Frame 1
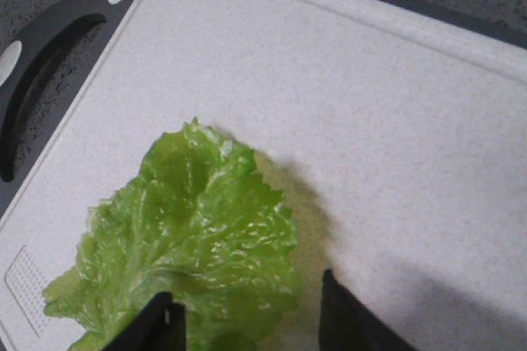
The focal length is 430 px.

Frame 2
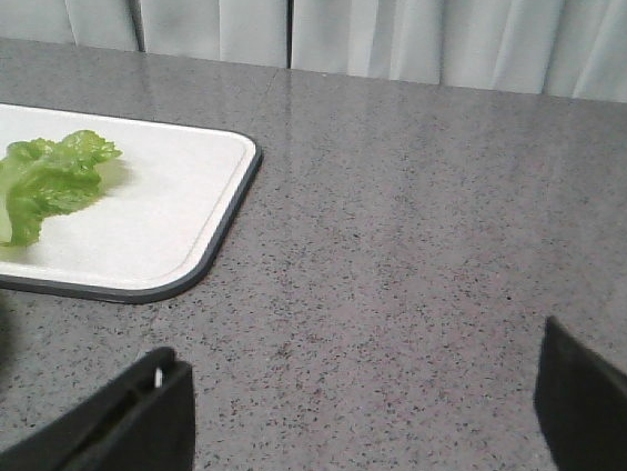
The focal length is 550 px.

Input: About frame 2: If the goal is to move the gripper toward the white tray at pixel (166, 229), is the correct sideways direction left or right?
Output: left
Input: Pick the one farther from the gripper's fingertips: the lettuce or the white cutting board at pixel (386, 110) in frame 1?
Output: white cutting board
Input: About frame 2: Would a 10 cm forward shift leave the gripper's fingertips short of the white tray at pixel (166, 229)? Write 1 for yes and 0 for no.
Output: 1
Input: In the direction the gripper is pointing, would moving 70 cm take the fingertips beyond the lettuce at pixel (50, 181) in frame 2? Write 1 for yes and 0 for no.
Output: 1
